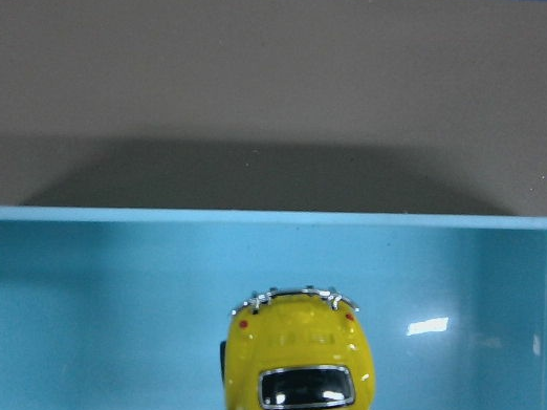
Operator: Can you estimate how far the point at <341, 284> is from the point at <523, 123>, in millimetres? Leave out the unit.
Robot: 135
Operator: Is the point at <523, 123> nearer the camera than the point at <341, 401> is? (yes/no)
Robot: no
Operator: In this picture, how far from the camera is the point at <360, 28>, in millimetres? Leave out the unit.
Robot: 258
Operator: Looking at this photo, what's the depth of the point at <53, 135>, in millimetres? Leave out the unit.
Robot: 244
